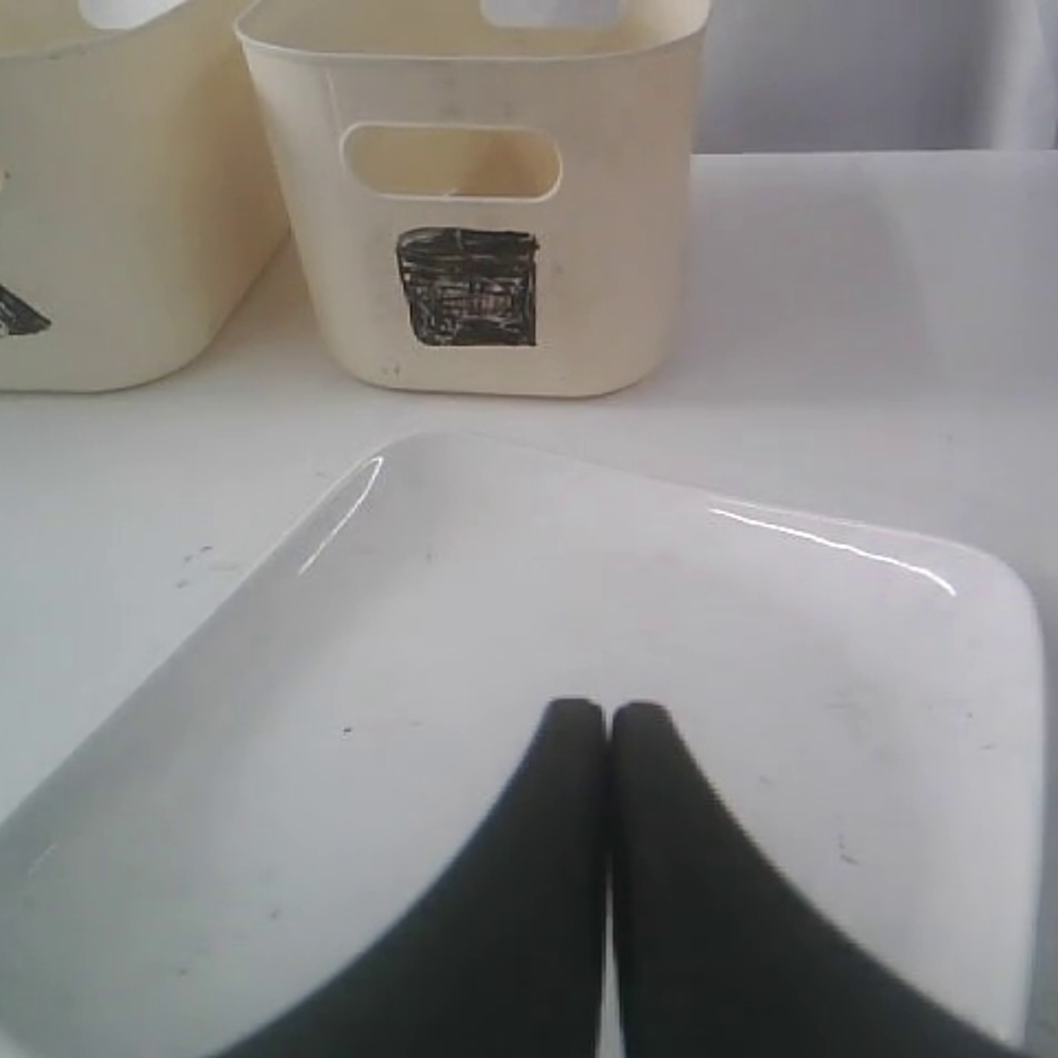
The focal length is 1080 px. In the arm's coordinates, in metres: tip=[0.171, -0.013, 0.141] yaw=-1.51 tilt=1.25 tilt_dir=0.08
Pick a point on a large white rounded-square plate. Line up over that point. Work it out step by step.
Large white rounded-square plate: pixel (450, 640)
Going straight down, the gripper lands: below the image
Offset right in the image: about -0.054 m
Offset up in the image: about 0.171 m
Image right, in the arm's axes = (cos(yaw), sin(yaw)) = (cos(-1.51), sin(-1.51)) = (0.061, -0.998)
Image up, in the arm's axes = (-sin(yaw), cos(yaw)) = (0.998, 0.061)
Move = offset right * image right + offset up * image up = -0.054 * (0.061, -0.998) + 0.171 * (0.998, 0.061) = (0.167, 0.064) m
New position = tip + move = (0.171, -0.013) + (0.167, 0.064) = (0.338, 0.051) m
Length of the move = sqrt(0.167^2 + 0.064^2) = 0.179 m
Already lined up (within 0.02 m)? 0.179 >= 0.02, so no
